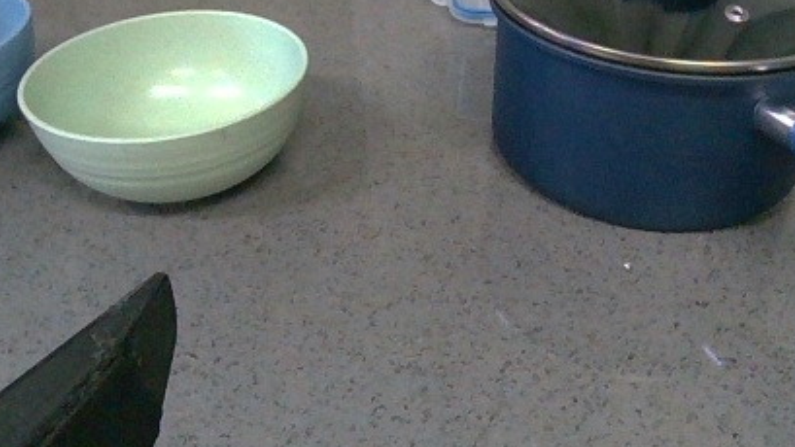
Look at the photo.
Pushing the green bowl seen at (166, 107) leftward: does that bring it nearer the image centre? No
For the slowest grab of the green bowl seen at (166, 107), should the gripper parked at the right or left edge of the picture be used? Right
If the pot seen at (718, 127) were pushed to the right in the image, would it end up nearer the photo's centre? No
